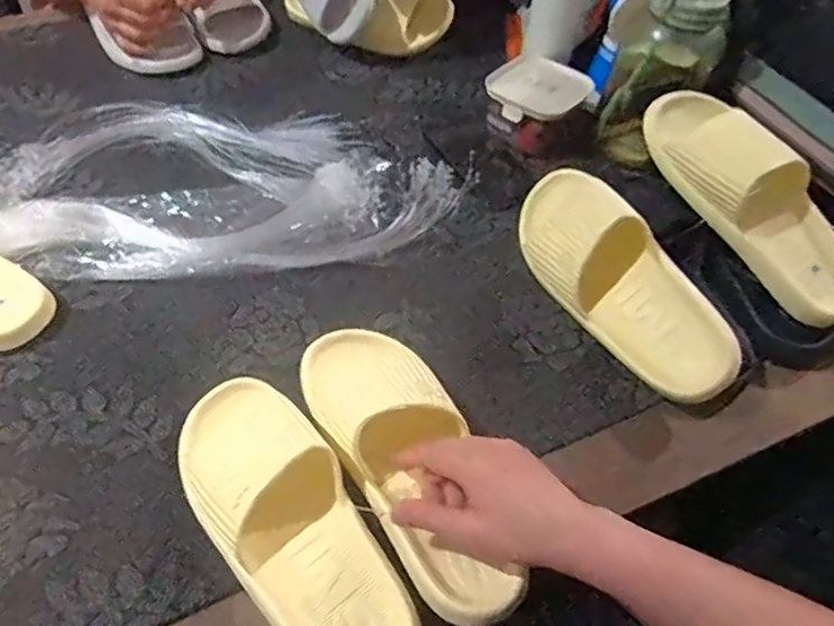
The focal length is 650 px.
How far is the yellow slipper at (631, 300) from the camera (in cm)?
61.4
